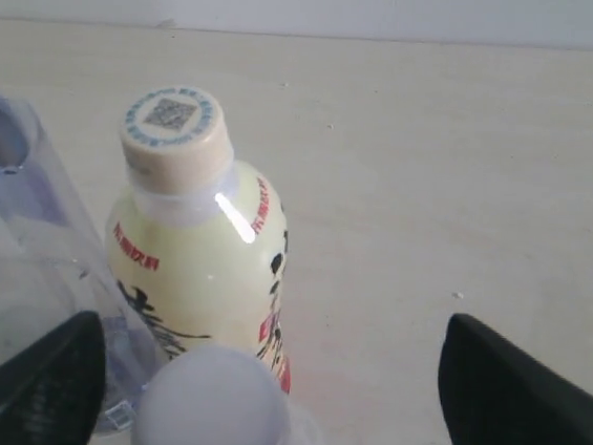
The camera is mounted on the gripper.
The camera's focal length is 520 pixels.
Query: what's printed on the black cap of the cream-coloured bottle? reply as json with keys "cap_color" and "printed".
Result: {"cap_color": "whitish, not black", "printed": "a qr-style code with a ring of blue characters around it"}
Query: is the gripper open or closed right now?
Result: it's open
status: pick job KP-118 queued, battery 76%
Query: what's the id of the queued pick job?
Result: KP-118
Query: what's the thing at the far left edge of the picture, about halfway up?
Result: it's a clear, see-through plastic container with a slight bluish-purple tint.
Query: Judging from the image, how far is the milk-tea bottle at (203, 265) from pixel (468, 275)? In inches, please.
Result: Approximately 9.8 inches.
